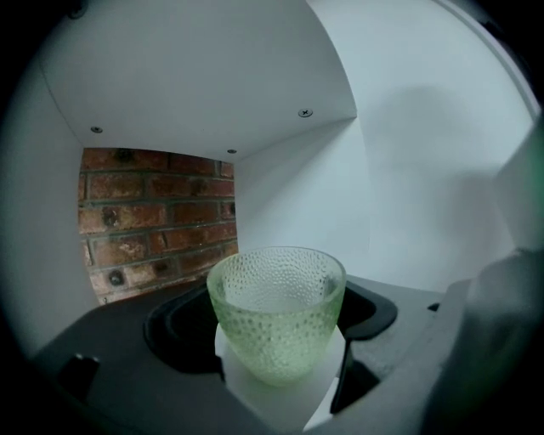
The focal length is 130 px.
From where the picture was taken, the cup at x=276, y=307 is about 10.4 centimeters away.
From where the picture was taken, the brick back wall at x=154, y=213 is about 20.2 centimeters away.
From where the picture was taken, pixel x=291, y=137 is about 15.6 centimeters away.
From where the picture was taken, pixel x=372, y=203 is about 11.5 centimeters away.
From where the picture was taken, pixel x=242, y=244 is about 24.4 centimeters away.
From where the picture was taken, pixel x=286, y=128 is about 13.7 centimeters away.
